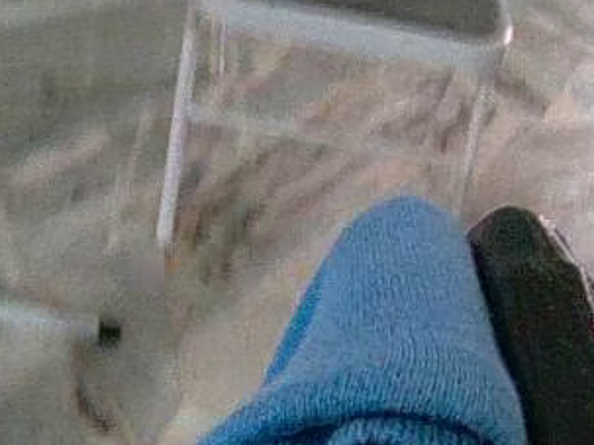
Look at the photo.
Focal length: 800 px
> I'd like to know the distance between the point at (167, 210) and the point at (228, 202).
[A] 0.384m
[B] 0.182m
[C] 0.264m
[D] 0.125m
D
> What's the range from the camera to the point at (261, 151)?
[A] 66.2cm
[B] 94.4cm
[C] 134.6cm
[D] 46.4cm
C
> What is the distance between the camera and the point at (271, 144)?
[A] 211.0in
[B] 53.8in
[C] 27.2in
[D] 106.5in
B
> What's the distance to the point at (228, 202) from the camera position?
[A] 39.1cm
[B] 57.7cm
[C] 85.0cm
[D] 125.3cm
D
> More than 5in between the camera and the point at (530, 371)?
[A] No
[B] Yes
A
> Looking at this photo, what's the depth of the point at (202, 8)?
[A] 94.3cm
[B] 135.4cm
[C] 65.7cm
A
